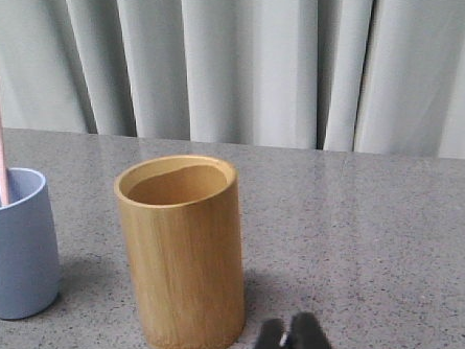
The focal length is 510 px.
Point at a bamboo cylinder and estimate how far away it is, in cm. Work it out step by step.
Pixel: (182, 253)
Edge pixels: (130, 268), (242, 246)
Size in pixels = sqrt((242 - 130)^2 + (268 - 246)^2) = 114 px
True size: about 7.6 cm
Distance from the camera = focal length * true size / size in pixels = 510 * 7.6 / 114 = 34.0 cm
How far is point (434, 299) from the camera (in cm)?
43.5
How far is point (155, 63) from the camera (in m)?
0.736
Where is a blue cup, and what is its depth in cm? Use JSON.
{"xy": [6, 242], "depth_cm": 37.1}
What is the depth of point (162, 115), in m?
0.774
